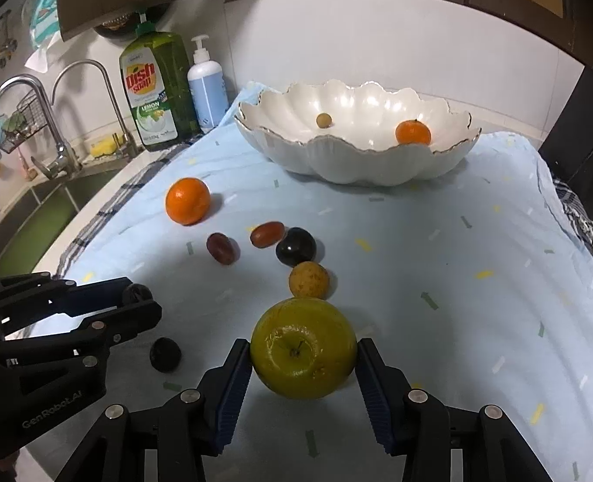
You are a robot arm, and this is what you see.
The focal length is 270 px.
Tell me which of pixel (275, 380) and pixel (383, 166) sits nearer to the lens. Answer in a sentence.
Comparing pixel (275, 380) with pixel (383, 166), the nearer to the camera is pixel (275, 380).

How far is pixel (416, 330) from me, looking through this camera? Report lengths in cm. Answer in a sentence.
The camera is separated from pixel (416, 330) by 14.7 centimeters.

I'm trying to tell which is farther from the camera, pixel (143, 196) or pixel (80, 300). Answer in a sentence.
As for pixel (143, 196) and pixel (80, 300), the farther away is pixel (143, 196).

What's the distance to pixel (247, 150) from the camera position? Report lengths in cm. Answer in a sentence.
The picture puts pixel (247, 150) at a depth of 35.3 centimeters.

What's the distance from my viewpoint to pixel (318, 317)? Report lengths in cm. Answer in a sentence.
Along the camera's viewing axis, pixel (318, 317) is 10.5 centimeters out.

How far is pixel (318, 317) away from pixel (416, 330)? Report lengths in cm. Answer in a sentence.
From pixel (318, 317) to pixel (416, 330) it is 8.1 centimeters.

